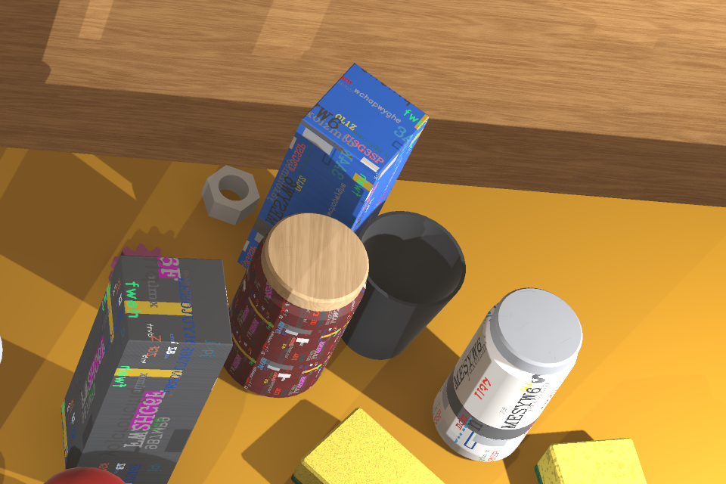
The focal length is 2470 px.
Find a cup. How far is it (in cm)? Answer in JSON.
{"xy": [407, 274], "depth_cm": 193.1}
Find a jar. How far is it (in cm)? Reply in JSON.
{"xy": [295, 304], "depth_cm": 177.5}
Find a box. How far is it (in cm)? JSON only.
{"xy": [147, 367], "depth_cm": 165.0}
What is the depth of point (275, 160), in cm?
227.9
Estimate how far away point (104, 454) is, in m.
1.745
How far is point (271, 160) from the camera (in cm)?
227.8
